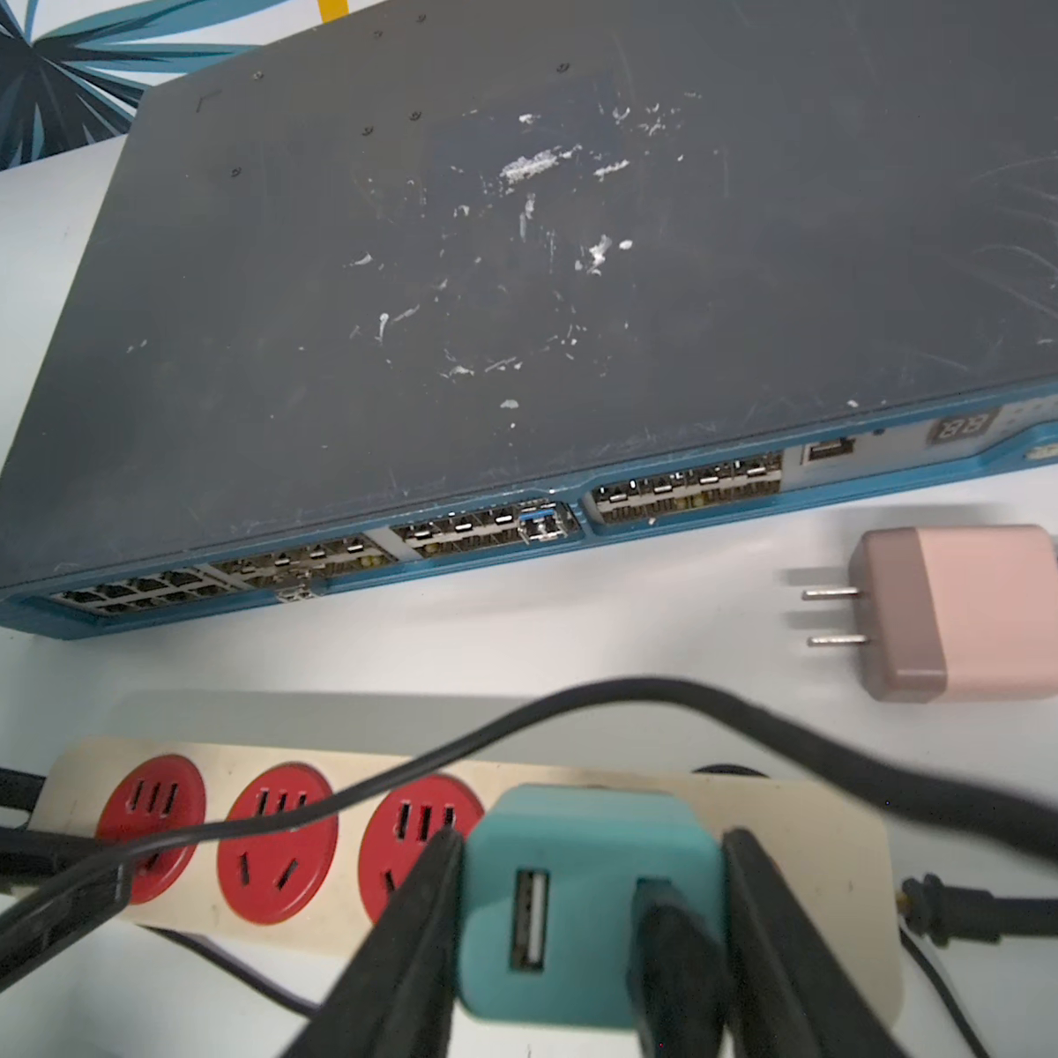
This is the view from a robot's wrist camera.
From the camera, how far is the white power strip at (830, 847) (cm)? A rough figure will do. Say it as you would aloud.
thirteen centimetres

